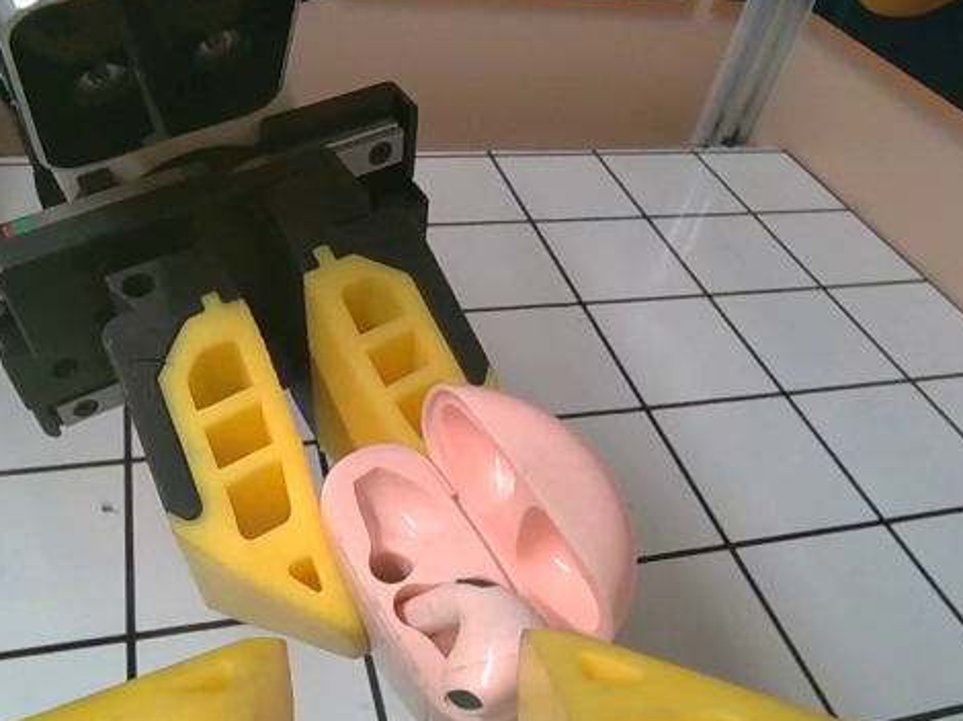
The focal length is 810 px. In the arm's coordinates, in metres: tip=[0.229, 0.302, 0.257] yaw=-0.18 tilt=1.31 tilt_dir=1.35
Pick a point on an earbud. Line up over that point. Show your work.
Earbud: pixel (468, 646)
Where the gripper would land: below the image
Offset right in the image ≈ 0.011 m
Offset up in the image ≈ 0.011 m
Image right, in the arm's axes = (cos(yaw), sin(yaw)) = (cos(-0.18), sin(-0.18)) = (0.984, -0.179)
Image up, in the arm's axes = (-sin(yaw), cos(yaw)) = (0.179, 0.984)
Move = offset right · image right + offset up · image up = 0.011 · (0.984, -0.179) + 0.011 · (0.179, 0.984) = (0.013, 0.009) m
Goal = tip + move = (0.229, 0.302) + (0.013, 0.009) = (0.242, 0.311) m
Length of the move = √(0.013² + 0.009²) = 0.016 m
Already lined up (within 0.02 m)? 0.016 < 0.02, so yes
